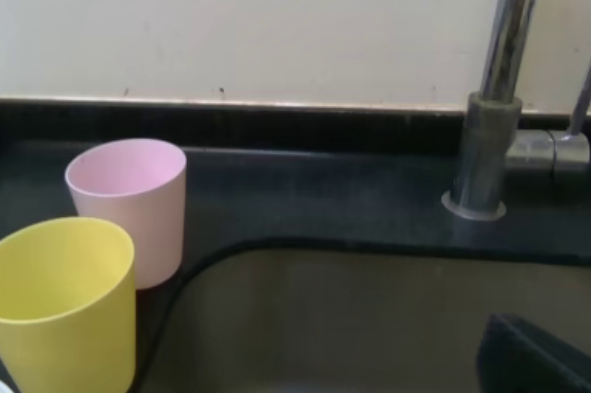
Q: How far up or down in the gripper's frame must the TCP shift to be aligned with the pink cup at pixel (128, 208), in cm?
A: down by 9.8 cm
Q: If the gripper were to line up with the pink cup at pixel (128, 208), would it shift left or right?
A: left
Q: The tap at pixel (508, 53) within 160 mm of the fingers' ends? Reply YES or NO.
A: NO
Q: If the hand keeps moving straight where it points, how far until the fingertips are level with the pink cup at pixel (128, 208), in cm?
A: approx. 17.3 cm
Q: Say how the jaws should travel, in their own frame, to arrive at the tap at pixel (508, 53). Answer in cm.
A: right by 19.3 cm, down by 3.6 cm, forward by 28.4 cm
